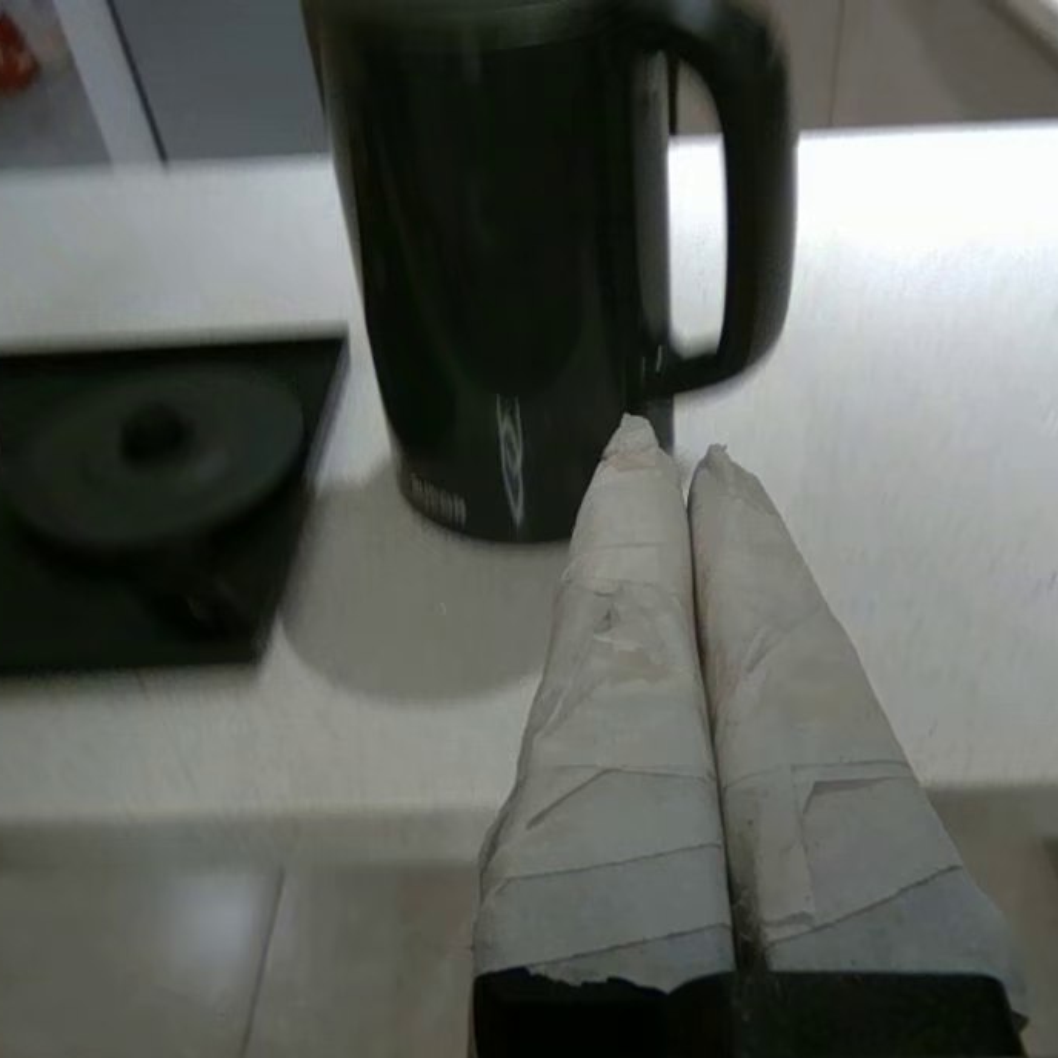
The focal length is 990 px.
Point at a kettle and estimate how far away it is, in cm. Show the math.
Location: (515, 229)
Edge pixels: (357, 272), (791, 272)
Apparent size = 791 - 357 = 434 px
Actual size: about 16.4 cm
Depth = focal length * actual size / apparent size = 990 * 16.4 / 434 = 37.4 cm
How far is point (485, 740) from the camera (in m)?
0.377
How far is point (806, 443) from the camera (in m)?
0.491
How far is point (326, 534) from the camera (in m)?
0.460
